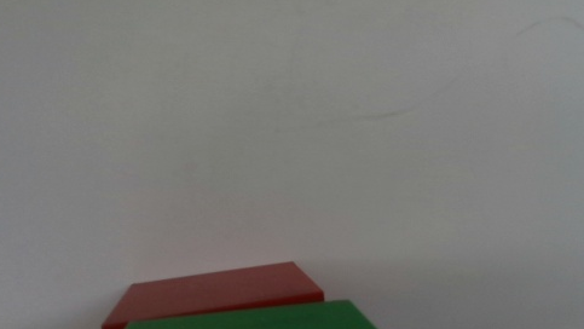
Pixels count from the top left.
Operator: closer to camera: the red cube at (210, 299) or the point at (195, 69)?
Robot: the red cube at (210, 299)
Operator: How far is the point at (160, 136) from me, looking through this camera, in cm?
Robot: roughly 16 cm
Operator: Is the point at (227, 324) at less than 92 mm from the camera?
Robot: no
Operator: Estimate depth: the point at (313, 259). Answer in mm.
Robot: roughly 172 mm
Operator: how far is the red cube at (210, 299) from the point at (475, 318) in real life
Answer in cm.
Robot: roughly 9 cm
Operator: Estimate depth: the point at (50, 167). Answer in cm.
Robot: roughly 17 cm
